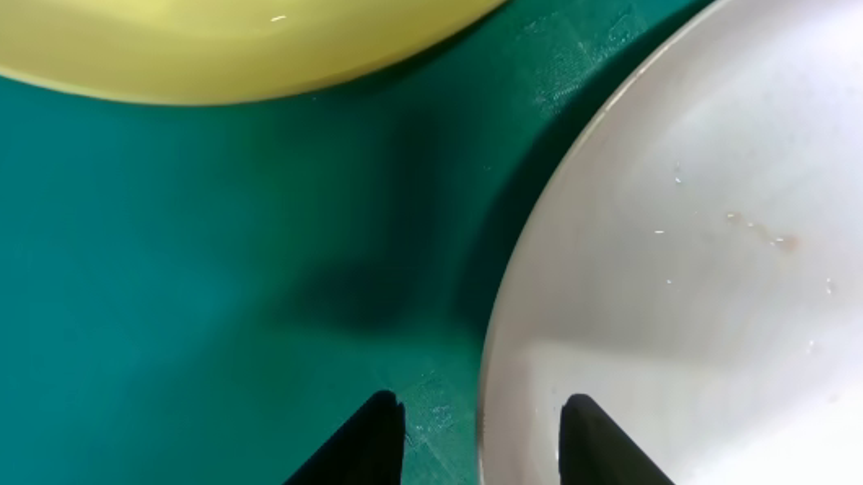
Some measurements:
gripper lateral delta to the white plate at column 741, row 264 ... 0.05 meters right
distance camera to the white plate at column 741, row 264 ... 0.11 meters
